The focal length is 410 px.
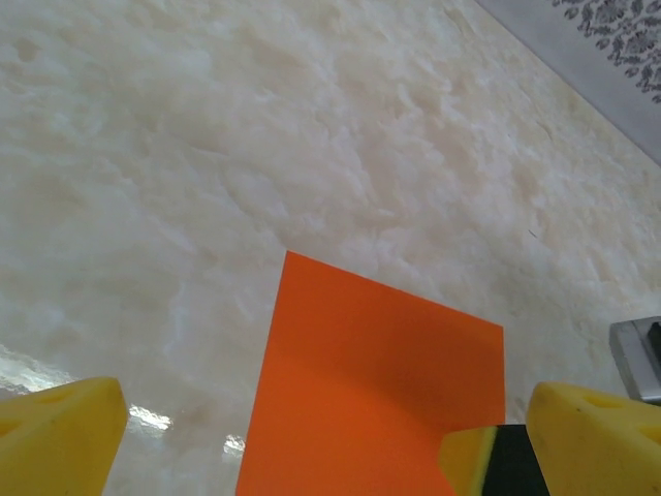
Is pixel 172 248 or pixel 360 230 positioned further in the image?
pixel 360 230

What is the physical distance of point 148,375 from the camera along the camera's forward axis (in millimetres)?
195

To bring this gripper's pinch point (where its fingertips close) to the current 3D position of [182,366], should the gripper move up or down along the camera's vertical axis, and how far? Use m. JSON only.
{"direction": "down", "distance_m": 0.023}

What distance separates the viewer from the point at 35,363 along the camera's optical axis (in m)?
0.18

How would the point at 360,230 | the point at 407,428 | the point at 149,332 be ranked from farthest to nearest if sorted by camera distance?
the point at 360,230 → the point at 407,428 → the point at 149,332

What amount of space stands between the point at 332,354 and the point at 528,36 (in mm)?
489

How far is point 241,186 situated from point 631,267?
1.440ft

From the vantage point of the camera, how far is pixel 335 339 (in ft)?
0.81

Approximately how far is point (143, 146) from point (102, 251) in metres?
0.07

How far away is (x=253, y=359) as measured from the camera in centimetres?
22.1

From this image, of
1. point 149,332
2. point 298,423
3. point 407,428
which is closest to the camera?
point 149,332

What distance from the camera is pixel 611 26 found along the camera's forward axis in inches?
18.92

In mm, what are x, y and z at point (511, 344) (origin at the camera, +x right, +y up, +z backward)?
(147, -73, -317)

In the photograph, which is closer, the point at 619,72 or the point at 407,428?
the point at 407,428

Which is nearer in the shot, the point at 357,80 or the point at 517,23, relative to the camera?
the point at 357,80

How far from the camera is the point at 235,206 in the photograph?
0.24m

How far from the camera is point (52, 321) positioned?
7.21 inches

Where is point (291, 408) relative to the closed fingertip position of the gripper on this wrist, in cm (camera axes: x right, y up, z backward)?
(-1.8, -5.2, -12.8)

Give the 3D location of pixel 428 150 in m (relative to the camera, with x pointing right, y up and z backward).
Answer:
(0.087, 0.085, -0.340)

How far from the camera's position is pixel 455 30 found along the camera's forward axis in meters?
0.42

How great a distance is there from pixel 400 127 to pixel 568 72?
1.132 ft

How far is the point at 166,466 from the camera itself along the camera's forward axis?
187 mm

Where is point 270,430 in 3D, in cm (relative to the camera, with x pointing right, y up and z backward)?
(-2.8, -9.4, -21.3)

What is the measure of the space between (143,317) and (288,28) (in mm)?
238

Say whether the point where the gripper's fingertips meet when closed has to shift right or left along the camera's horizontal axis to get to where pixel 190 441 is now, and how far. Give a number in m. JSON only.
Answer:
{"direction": "left", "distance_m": 0.065}

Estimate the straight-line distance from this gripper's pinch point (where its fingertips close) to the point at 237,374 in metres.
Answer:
0.13

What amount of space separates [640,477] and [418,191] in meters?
0.27
